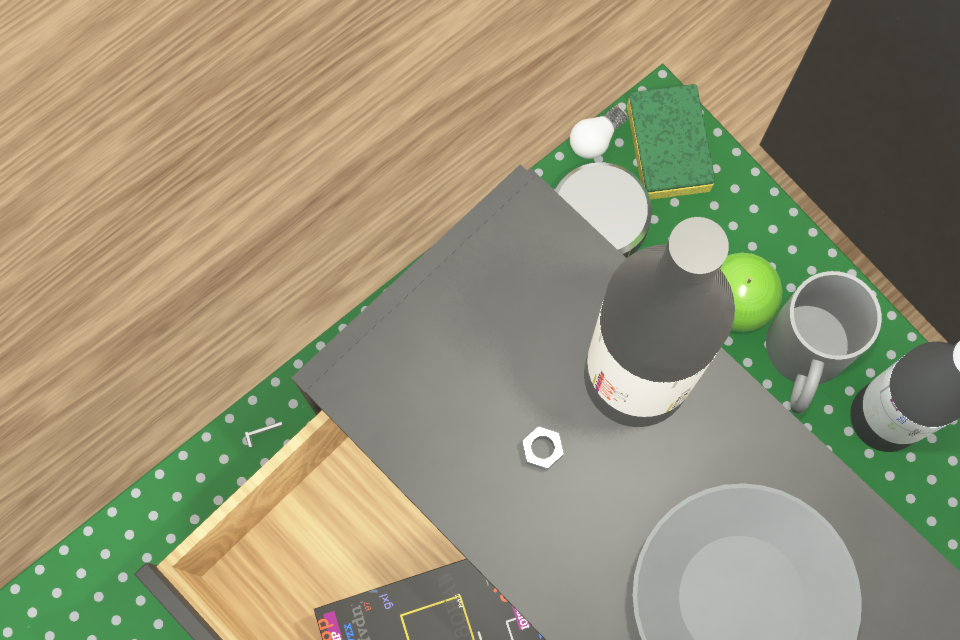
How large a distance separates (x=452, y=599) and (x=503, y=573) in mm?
110

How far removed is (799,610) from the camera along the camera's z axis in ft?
3.028

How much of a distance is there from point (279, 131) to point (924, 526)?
115.1 centimetres

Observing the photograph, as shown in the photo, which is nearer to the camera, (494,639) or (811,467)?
(811,467)

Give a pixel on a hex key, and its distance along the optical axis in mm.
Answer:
(259,431), 1121 mm

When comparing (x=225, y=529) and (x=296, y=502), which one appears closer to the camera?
(x=225, y=529)

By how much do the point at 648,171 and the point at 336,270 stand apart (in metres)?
0.815

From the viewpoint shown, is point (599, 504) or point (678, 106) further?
point (678, 106)

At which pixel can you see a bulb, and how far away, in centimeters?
(596, 133), 115.4 centimeters

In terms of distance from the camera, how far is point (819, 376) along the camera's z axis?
3.438 ft

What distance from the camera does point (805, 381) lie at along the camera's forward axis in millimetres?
1104

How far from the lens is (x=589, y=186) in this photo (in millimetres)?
1140

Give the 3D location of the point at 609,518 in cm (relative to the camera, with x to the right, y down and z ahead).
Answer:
(9.0, 13.8, 94.4)

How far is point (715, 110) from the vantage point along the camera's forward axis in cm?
194.6

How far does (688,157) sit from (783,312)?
6.57 inches

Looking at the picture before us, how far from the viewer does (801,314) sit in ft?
3.746

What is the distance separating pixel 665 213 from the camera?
3.839 feet

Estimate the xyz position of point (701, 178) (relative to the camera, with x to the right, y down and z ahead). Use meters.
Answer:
(0.188, -0.120, 1.151)

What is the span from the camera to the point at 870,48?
1519 mm
